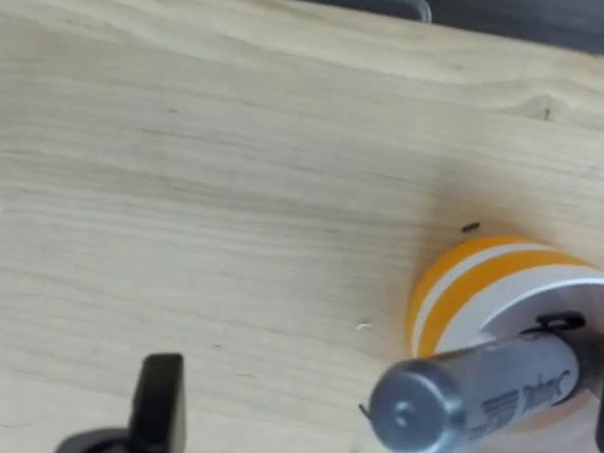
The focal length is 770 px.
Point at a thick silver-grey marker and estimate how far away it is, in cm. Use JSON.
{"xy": [505, 385], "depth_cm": 17.2}
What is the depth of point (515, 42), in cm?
25.9
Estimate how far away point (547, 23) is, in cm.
110.1
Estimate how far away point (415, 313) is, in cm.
26.7
